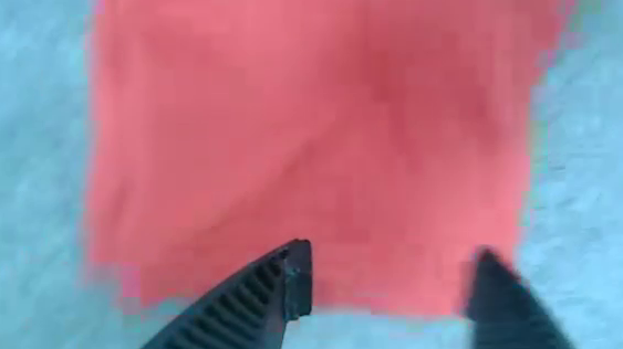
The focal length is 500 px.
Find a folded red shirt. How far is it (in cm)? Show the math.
Location: (312, 96)
Edges: (90, 99), (528, 112)
Apparent span = √((528 − 90)² + (112 − 99)²) = 438 px
Physical span ≈ 16.6 cm
Depth = focal length × physical span ÷ apparent span = 500 × 16.6 ÷ 438 = 18.9 cm
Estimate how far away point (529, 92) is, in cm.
20.0
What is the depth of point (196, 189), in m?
0.191
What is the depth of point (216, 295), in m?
0.105
